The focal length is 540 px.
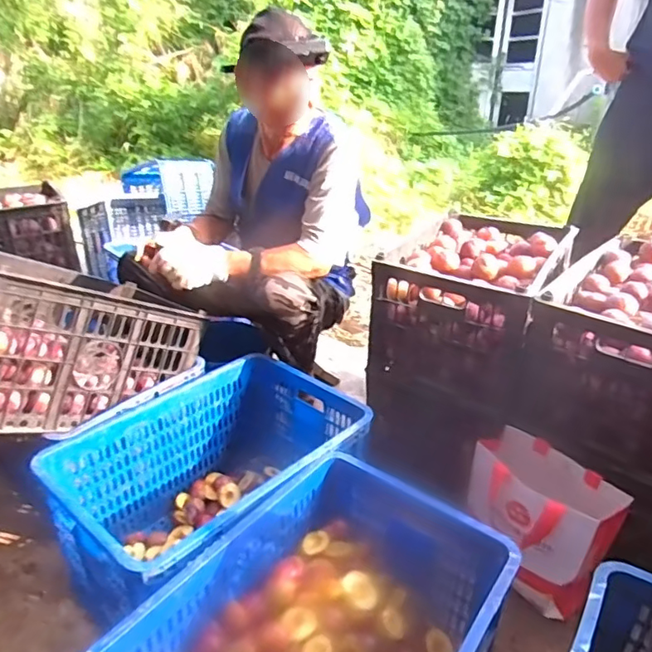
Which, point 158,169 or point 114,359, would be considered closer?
point 114,359

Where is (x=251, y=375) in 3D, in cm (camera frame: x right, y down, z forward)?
(-18.0, 12.0, 130.3)

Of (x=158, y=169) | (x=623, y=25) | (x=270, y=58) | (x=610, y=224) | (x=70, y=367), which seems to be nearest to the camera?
(x=70, y=367)

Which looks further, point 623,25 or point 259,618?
point 623,25

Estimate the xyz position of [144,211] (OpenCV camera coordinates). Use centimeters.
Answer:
(-89.6, -56.8, 266.0)

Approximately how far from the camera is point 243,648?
76.7cm

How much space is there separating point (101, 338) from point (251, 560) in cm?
51.3

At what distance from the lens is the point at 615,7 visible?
1561 mm

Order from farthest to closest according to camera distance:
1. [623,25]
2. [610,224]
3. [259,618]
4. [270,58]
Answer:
[610,224], [623,25], [270,58], [259,618]

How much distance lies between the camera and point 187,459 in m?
1.23

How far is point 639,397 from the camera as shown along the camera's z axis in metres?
0.95

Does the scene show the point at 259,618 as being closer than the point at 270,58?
Yes

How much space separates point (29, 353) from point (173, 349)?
318 millimetres

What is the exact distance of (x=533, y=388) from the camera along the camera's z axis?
1062 mm

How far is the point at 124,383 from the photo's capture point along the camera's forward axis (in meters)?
1.14

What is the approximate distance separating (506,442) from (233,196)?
911 mm

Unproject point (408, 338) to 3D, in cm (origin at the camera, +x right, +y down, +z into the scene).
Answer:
(18.6, 2.7, 121.0)

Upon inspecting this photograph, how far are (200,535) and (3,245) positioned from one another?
1.16 metres

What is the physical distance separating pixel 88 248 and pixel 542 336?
2001 mm

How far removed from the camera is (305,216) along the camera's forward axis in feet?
4.06

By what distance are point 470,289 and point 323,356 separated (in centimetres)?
90.0

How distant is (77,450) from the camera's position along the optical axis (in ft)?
3.29

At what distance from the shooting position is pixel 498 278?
1.18 meters
